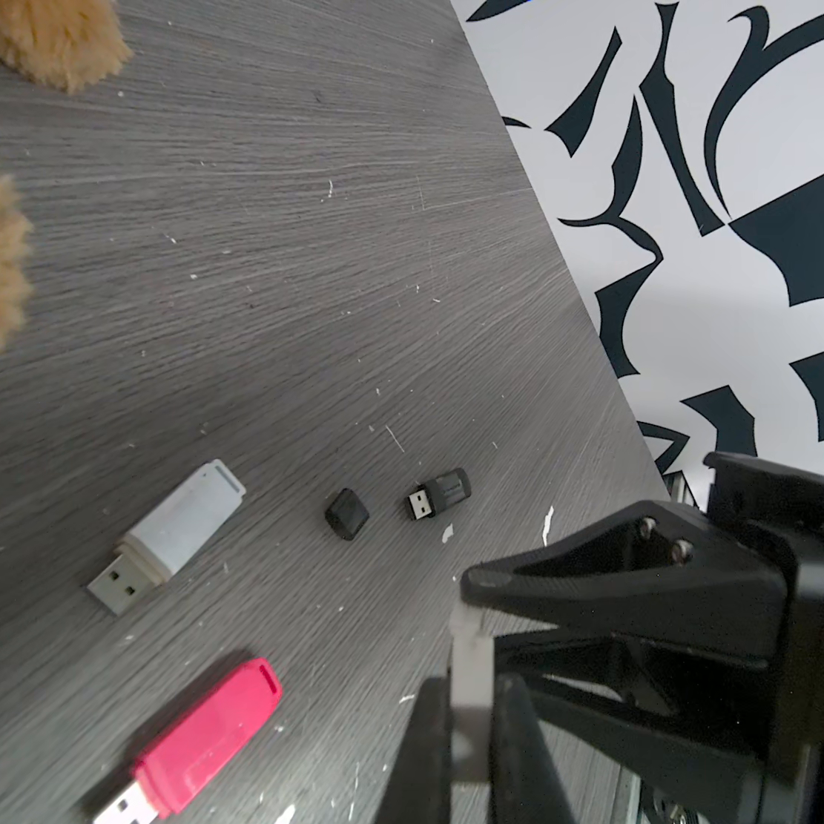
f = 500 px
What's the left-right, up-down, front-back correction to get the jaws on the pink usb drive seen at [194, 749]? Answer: left: 7.8 cm, down: 5.5 cm and forward: 2.7 cm
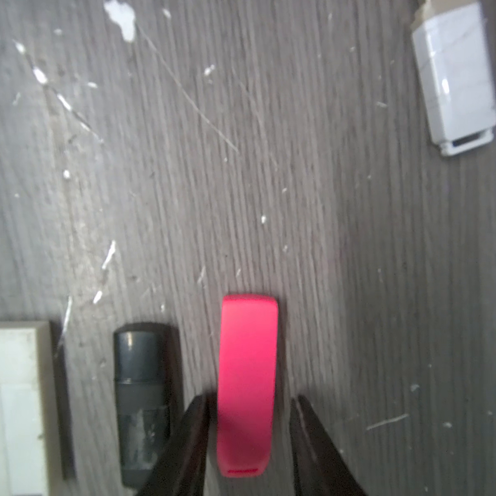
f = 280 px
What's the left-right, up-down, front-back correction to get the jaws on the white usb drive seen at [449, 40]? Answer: right: 5.6 cm, up: 10.3 cm and forward: 3.6 cm
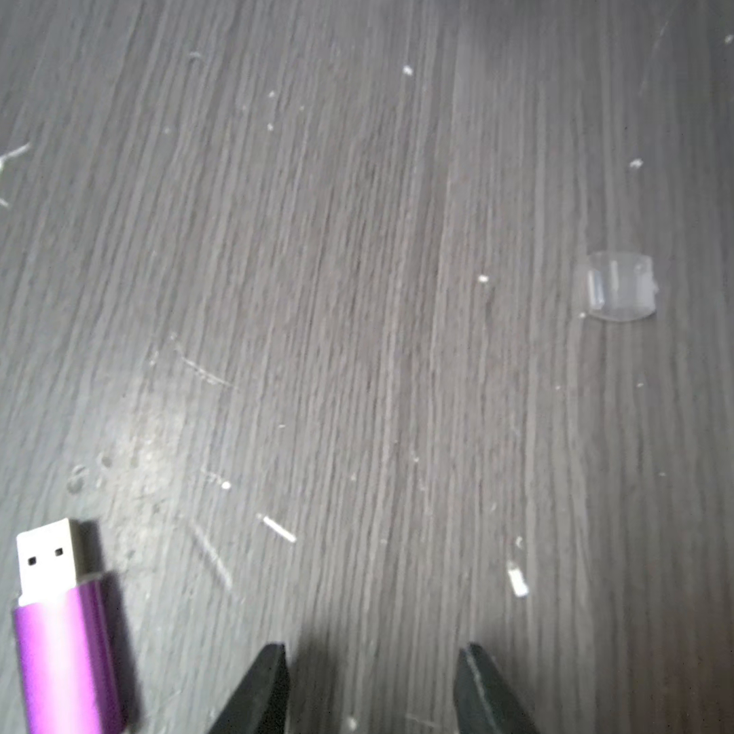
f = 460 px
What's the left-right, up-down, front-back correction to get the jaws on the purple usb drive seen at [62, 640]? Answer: left: 6.8 cm, up: 0.3 cm and forward: 0.2 cm
